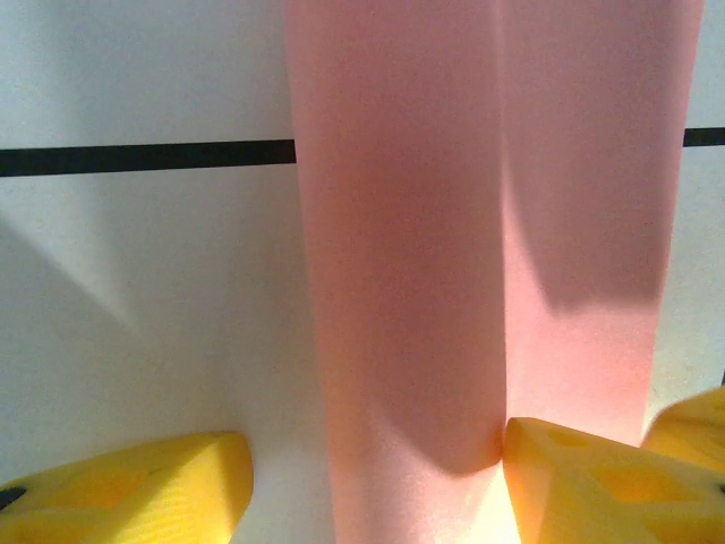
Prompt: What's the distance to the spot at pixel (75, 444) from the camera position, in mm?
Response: 76

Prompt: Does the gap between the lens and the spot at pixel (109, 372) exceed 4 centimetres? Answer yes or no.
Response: yes

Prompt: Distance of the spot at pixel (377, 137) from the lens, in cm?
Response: 7.3

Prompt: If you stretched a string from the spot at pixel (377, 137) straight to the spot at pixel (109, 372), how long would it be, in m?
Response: 0.059

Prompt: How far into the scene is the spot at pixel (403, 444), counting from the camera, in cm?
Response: 9.2

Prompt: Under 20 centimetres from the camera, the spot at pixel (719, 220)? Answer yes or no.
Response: yes

